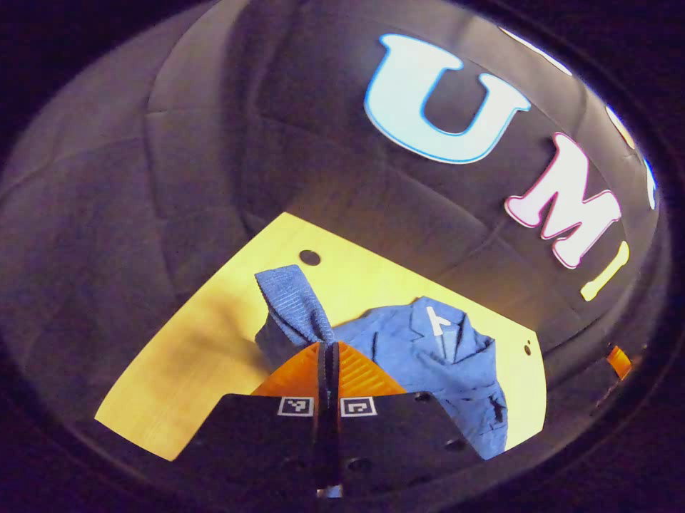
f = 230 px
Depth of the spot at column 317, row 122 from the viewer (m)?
0.342
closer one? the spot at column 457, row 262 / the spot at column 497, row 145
spot at column 497, row 145
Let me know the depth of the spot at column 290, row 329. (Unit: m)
0.159
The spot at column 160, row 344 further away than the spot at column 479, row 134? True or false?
False
